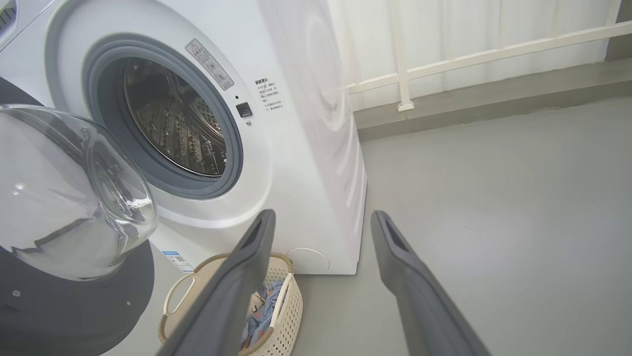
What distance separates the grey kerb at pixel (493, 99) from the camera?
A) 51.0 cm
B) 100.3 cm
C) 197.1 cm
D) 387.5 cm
B
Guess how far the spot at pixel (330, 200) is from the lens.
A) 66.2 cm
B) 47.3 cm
B
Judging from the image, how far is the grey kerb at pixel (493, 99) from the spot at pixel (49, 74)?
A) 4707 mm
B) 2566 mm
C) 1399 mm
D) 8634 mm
C
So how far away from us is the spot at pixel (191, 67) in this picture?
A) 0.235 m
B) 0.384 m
B
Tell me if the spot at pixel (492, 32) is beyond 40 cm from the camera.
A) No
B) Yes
B
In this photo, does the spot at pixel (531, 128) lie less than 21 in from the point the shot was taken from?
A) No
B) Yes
A
